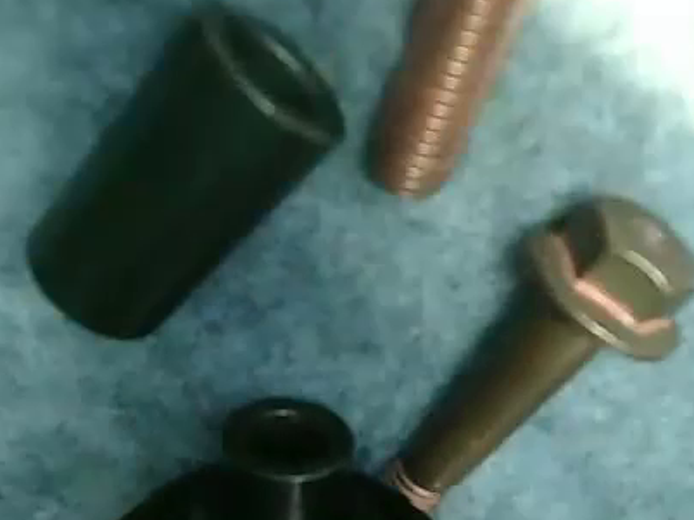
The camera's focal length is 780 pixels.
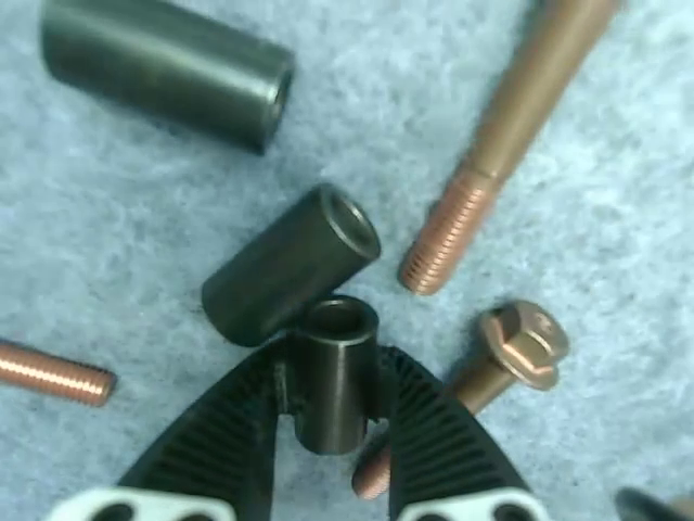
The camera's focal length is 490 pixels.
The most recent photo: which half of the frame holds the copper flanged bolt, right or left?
Right
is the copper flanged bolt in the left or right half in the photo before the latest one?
Right
